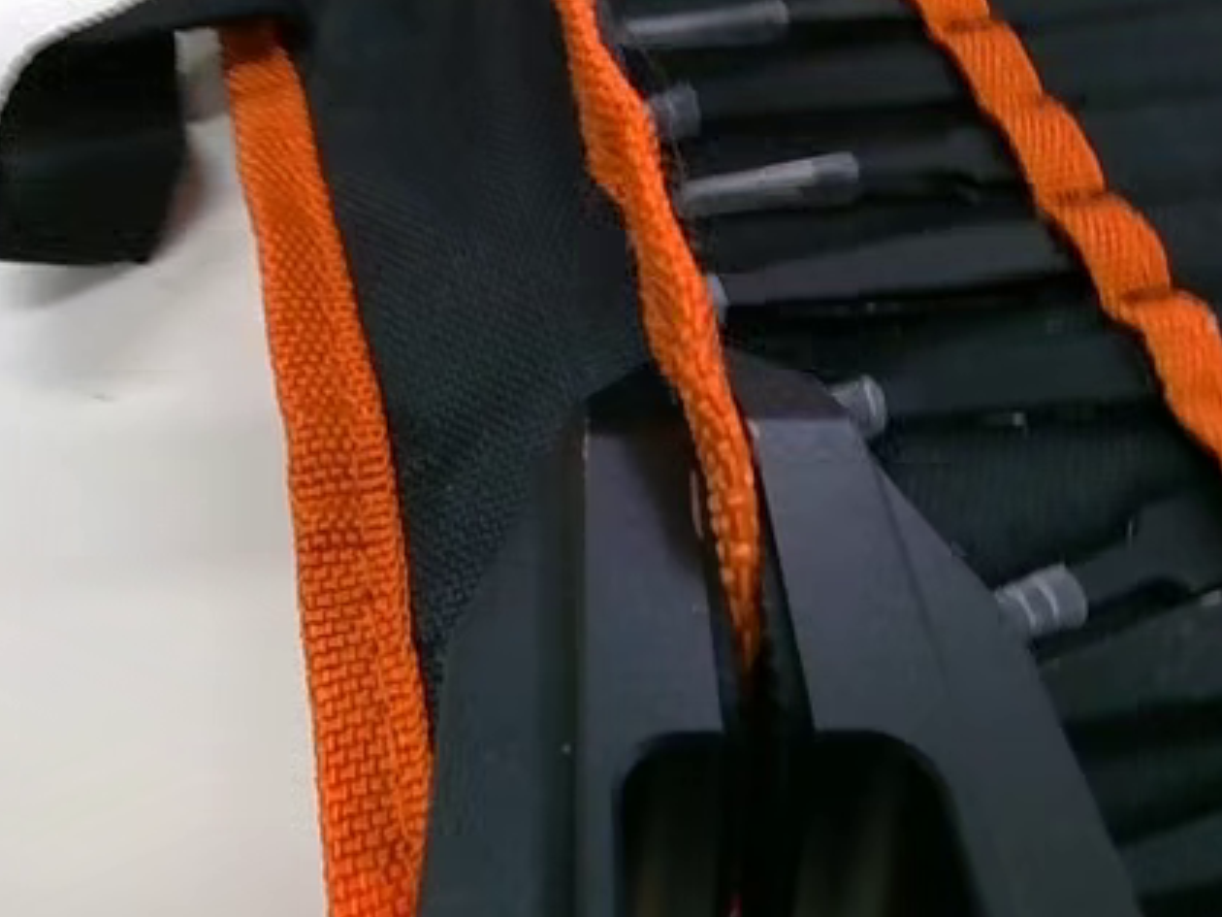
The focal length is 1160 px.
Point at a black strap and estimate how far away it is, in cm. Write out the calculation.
Pixel: (88, 149)
Edge pixels: (28, 56), (188, 145)
Size in pixels = √((188 − 28)² + (145 − 56)²) = 183 px
Real size ≈ 2.2 cm
Distance from the camera = focal length × real size ÷ size in pixels = 1160 × 2.2 ÷ 183 = 13.9 cm
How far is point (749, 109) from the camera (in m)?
0.153
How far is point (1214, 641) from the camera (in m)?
0.120
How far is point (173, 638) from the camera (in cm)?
11.9
